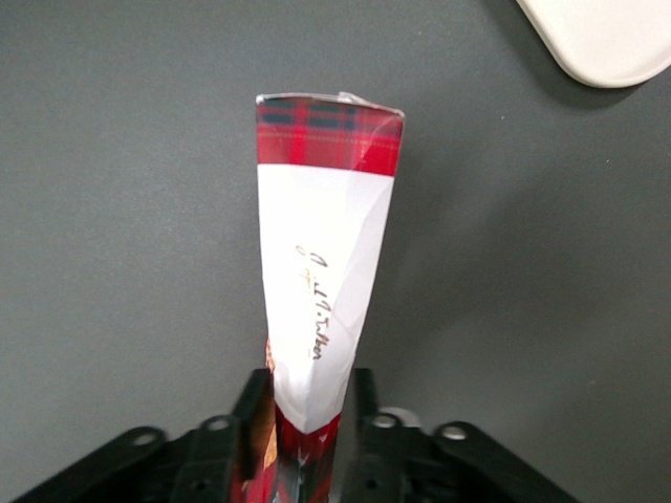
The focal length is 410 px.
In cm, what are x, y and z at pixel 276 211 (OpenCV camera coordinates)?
(-1.7, -1.3, 11.1)

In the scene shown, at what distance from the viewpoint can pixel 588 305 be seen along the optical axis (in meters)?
0.223

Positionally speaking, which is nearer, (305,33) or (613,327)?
(305,33)

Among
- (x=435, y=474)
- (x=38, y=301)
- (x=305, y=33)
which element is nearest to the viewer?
(x=435, y=474)

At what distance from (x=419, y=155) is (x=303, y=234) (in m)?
0.121

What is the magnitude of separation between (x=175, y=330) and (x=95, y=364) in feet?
0.169

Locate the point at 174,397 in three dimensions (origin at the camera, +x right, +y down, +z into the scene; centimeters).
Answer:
(-9.5, 8.1, 23.4)

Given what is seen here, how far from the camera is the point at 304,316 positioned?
0.363 feet

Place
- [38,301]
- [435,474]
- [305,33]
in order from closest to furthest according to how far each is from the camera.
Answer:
[435,474]
[305,33]
[38,301]

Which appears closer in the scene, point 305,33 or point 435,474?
point 435,474

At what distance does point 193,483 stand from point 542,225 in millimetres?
200

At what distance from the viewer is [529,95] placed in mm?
203

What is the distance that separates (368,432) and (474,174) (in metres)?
0.147

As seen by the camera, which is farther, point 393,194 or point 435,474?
point 393,194

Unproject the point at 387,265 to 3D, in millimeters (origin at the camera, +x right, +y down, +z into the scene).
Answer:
(26, 5, 219)

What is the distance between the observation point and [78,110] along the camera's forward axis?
0.672 ft

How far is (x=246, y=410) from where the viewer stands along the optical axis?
12.7 centimetres

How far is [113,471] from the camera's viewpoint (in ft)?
0.312

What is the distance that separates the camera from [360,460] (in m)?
0.092

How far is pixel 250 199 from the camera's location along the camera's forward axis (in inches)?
8.37

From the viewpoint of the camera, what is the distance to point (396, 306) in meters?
0.223

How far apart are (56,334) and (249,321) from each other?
0.109 m
